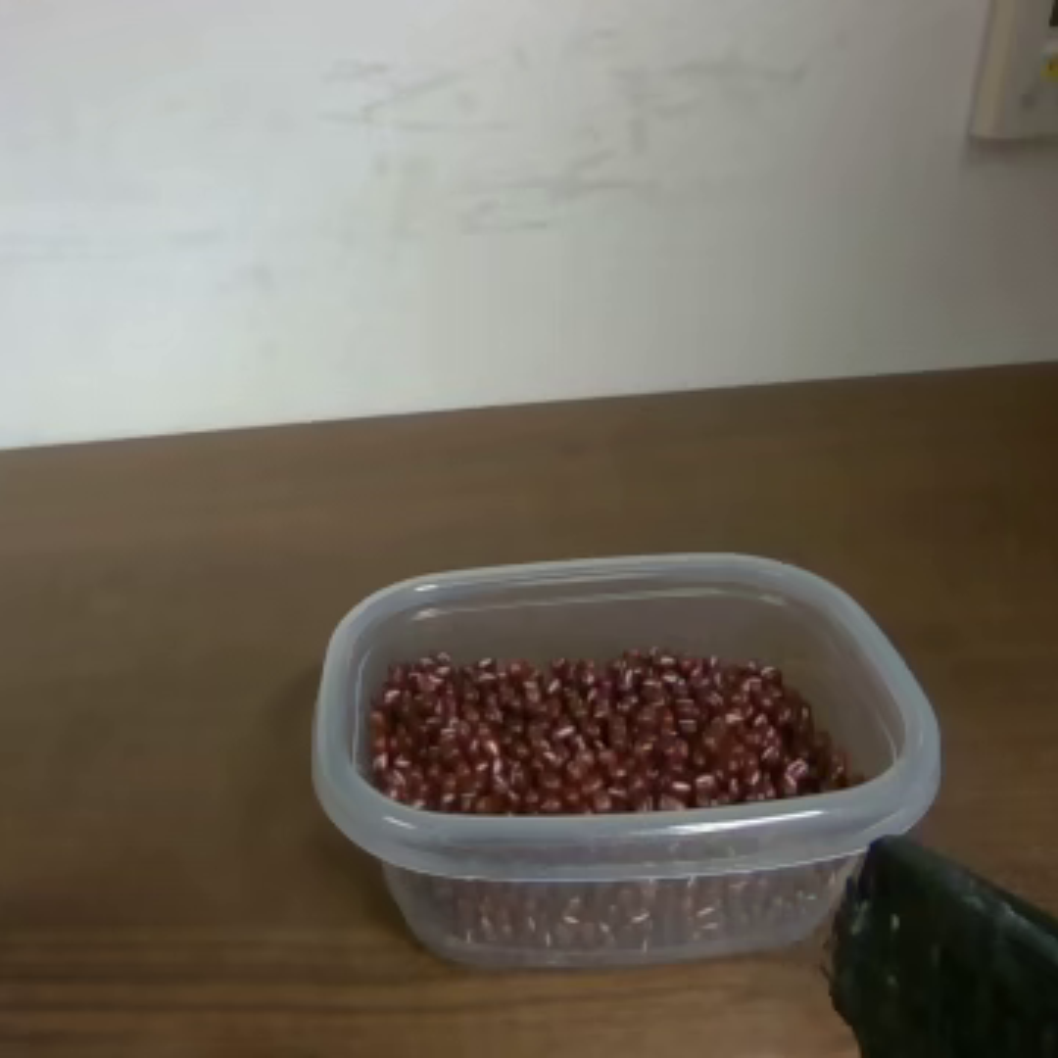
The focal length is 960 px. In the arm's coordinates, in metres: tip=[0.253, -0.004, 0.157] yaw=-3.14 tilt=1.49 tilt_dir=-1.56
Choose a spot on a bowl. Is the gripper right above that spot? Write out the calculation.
Bowl: pixel (650, 886)
Where the gripper would land: below the picture
Gap right in the picture ≈ 0.050 m
Gap up in the picture ≈ 0.096 m
Picture right, in the arm's axes = (cos(yaw), sin(yaw)) = (cos(-3.14), sin(-3.14)) = (-1.000, -0.002)
Picture up, in the arm's axes = (-sin(yaw), cos(yaw)) = (0.002, -1.000)
Move = gap right × picture right + gap up × picture up = 0.050 × (-1.000, -0.002) + 0.096 × (0.002, -1.000) = (-0.050, -0.096) m
Goal = tip + move = (0.253, -0.004) + (-0.050, -0.096) = (0.203, -0.100) m
Distance to move = √((-0.050)² + (-0.096)²) = 0.108 m
Lined up (within 0.02 m)? 0.108 ≥ 0.02, so no
